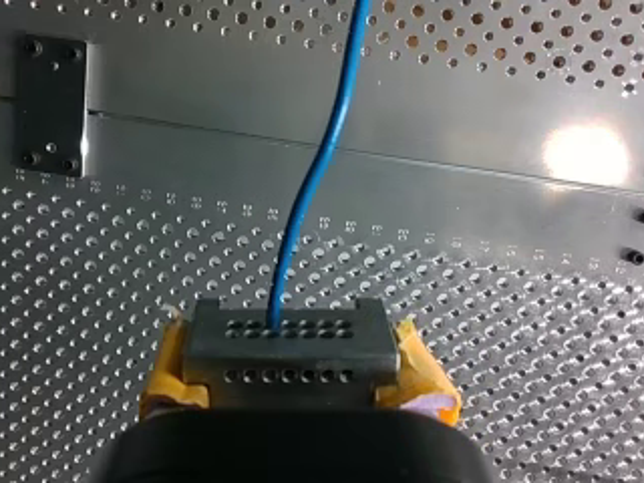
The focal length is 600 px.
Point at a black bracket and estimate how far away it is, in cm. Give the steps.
Position in the image: (51, 57)
Edges: (47, 171), (52, 38)
Size in pixels = √((52 − 47)² + (171 − 38)²) = 133 px
Actual size ≈ 9.7 cm
Distance from the camera = focal length × actual size / size in pixels = 600 × 9.7 / 133 = 43.8 cm
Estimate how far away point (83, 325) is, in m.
0.504
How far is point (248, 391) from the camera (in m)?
0.126
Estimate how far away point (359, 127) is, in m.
0.439
